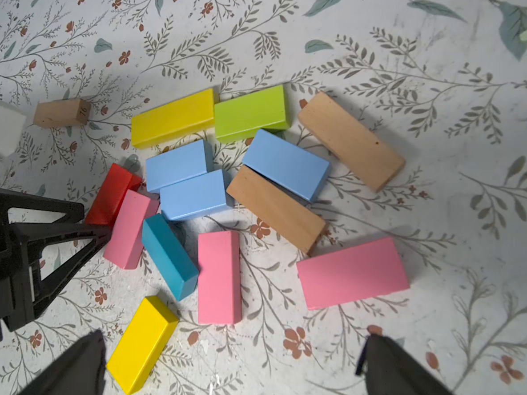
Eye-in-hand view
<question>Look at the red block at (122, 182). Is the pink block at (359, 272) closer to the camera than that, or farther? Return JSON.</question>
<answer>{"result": "closer"}</answer>
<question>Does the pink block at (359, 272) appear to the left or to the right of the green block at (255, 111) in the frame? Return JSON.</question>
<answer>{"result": "right"}</answer>
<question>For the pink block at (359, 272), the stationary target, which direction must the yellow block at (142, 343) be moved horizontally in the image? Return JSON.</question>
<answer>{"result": "right"}</answer>
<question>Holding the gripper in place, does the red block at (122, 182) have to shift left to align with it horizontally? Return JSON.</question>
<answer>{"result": false}</answer>
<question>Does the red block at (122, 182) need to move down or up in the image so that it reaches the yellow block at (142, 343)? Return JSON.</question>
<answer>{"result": "down"}</answer>
